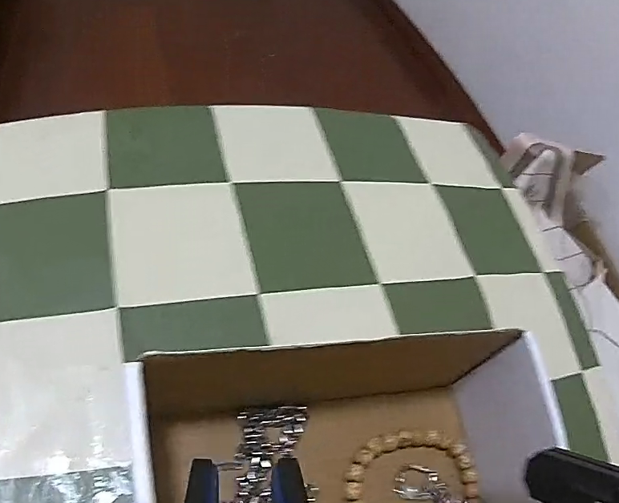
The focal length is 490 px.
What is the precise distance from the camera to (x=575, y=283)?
77.6 cm

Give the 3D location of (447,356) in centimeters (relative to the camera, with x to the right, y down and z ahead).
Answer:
(6.6, 4.7, 22.5)

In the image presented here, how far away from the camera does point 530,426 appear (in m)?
0.209

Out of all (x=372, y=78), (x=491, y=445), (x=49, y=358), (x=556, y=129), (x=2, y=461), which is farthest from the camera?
(x=372, y=78)

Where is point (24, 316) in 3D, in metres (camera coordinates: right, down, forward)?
(-0.144, 0.029, 0.219)

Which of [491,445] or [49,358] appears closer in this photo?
[49,358]

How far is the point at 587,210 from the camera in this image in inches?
36.05

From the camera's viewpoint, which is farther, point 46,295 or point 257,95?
point 257,95

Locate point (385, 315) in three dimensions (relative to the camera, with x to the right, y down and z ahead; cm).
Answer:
(4.5, 3.7, 28.5)

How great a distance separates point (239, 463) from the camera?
0.688ft

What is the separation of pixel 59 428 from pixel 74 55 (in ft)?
3.594

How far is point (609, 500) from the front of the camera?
0.408 feet

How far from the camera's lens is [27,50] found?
1004mm

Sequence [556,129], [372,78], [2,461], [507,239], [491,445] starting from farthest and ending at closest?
[372,78] → [556,129] → [507,239] → [491,445] → [2,461]

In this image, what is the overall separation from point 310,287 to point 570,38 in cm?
97.6

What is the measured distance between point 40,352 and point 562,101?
1085mm

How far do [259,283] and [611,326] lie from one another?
2.395 feet

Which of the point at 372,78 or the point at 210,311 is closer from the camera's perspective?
the point at 210,311

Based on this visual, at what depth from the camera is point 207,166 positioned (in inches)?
12.18

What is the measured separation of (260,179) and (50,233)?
0.135m

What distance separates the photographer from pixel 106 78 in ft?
3.278

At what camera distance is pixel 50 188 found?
0.876ft

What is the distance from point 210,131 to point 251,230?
0.285ft
